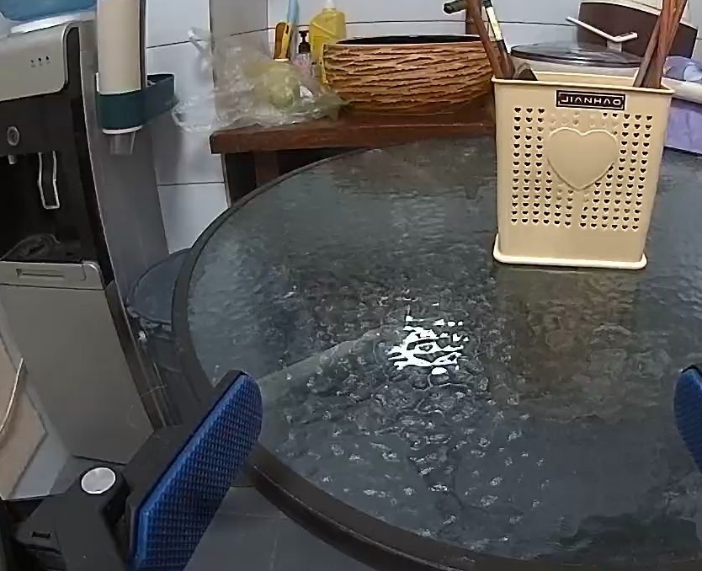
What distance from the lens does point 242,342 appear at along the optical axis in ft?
1.207

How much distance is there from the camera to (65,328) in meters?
0.943

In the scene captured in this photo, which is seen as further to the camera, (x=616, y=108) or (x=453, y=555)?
(x=616, y=108)

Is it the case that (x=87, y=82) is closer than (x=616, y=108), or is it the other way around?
(x=616, y=108)

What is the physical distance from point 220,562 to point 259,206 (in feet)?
2.435

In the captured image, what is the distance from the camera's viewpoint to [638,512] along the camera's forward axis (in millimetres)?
203

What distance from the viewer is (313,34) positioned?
1.192 meters

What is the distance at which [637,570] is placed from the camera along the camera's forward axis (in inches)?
6.75

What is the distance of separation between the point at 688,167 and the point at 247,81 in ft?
2.661

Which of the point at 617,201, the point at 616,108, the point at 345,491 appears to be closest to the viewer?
the point at 345,491

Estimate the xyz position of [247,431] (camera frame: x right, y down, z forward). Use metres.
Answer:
(-0.025, 0.033, 0.114)

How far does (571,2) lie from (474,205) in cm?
97.8

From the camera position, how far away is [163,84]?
0.873m

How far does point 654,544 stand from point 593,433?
0.079 metres

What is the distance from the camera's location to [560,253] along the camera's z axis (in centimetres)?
40.8

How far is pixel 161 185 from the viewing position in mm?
1086

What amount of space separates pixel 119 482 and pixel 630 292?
15.21 inches

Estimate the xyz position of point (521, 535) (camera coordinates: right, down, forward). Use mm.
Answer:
(71, 117, 209)

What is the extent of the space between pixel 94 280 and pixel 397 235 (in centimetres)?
64.8

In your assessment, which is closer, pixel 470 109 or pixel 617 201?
pixel 617 201

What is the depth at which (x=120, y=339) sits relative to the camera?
938mm

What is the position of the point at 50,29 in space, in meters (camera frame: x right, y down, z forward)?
(-0.521, -0.381, 0.670)

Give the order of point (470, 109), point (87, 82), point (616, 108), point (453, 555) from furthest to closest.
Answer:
point (470, 109) > point (87, 82) > point (616, 108) > point (453, 555)
